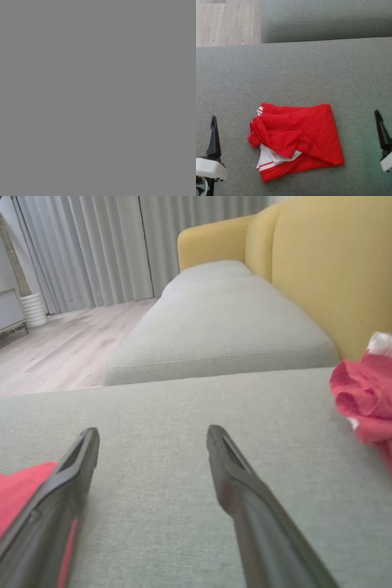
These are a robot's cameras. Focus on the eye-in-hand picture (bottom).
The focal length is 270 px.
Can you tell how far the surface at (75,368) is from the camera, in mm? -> 1658 millimeters
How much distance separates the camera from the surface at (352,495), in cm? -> 21.9 centimeters
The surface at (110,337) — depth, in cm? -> 220.6 centimeters
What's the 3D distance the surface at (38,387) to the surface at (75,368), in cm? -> 28.0 centimeters
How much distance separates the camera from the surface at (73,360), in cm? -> 180.1 centimeters
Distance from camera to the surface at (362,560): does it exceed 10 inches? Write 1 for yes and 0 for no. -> 0
